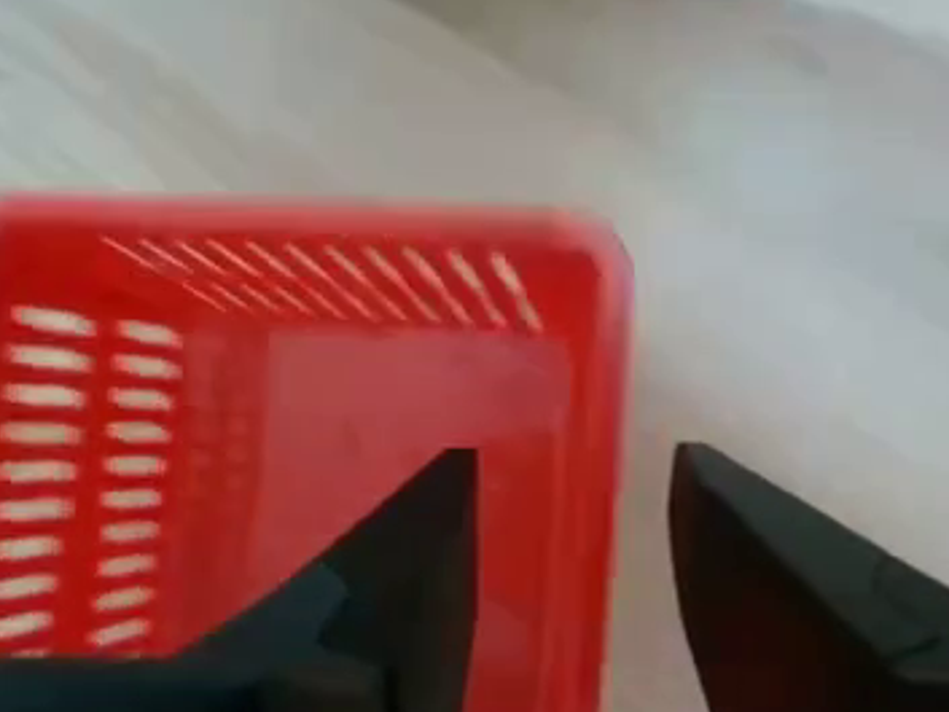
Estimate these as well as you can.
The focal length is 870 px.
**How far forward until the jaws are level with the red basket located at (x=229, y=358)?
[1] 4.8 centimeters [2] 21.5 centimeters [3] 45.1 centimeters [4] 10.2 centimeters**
4

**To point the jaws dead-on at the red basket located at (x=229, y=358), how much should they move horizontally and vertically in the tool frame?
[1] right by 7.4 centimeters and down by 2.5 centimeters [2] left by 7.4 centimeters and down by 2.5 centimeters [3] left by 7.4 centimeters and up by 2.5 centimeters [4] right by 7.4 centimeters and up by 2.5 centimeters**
2

